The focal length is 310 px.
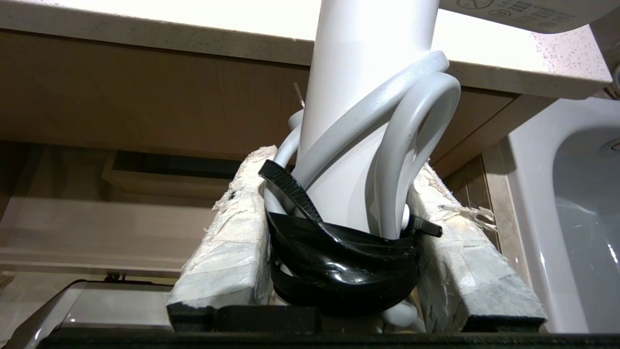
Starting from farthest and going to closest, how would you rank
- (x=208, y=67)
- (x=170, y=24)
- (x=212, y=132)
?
(x=212, y=132) → (x=208, y=67) → (x=170, y=24)

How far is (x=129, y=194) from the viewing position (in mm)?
785

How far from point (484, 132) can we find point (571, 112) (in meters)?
0.367

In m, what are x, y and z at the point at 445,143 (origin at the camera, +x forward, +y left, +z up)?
(0.534, -0.232, 0.054)

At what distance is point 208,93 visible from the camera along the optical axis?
1.433ft

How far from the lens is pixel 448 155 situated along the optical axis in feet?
1.972

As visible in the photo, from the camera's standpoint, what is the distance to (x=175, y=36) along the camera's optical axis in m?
0.313

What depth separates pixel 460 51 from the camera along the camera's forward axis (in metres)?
0.354

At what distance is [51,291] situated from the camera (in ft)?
2.409

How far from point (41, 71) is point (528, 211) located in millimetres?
808

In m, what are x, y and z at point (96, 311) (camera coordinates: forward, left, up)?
(0.719, 0.498, -0.319)

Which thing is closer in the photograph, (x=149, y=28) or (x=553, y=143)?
(x=149, y=28)

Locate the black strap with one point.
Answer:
(339, 257)

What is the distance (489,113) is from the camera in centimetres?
45.8

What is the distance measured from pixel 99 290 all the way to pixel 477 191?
88.8cm

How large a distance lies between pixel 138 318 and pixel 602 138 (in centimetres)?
117.1

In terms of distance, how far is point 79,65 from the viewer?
15.12 inches

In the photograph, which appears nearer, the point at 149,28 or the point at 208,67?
the point at 149,28
